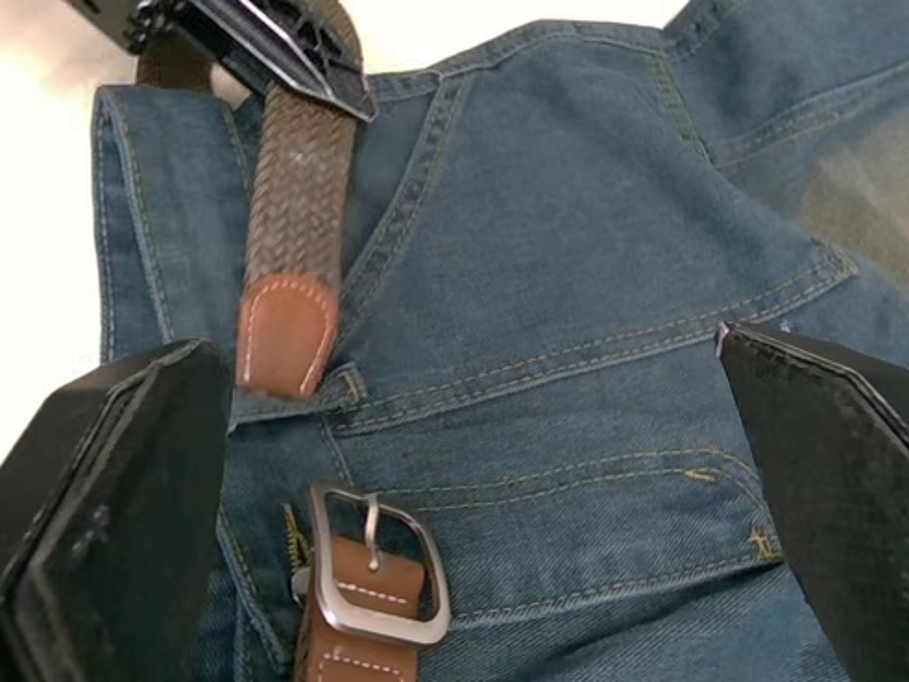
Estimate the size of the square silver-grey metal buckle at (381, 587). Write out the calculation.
Real span ≈ 4.1 cm
Endpoints: (377, 498), (384, 641)
Span in pixels = √((384 − 377)² + (641 − 498)²) = 143 px
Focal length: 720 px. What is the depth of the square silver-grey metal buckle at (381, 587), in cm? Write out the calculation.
Depth = focal length × real span / span in pixels = 720 × 4.1 / 143 = 20.6 cm
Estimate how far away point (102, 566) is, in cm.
6.1
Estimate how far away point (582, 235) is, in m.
0.287
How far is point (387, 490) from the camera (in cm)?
22.7
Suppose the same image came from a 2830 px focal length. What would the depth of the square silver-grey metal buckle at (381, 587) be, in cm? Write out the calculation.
Depth = focal length × real span / span in pixels = 2830 × 4.1 / 143 = 81.1 cm
